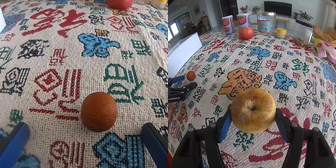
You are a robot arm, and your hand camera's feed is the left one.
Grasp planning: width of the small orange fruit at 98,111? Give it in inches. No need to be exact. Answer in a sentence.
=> The width across the small orange fruit at 98,111 works out to 1 in.
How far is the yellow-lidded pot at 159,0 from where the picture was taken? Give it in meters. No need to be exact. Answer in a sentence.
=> The distance from the camera to the yellow-lidded pot at 159,0 is 0.29 m.
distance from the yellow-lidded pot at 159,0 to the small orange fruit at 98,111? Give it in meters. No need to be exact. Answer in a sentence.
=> Taking depth into account, the yellow-lidded pot at 159,0 and the small orange fruit at 98,111 are 0.40 m apart.
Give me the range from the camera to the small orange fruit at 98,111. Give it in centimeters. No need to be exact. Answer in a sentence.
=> The small orange fruit at 98,111 appears at a camera distance of 9 cm.
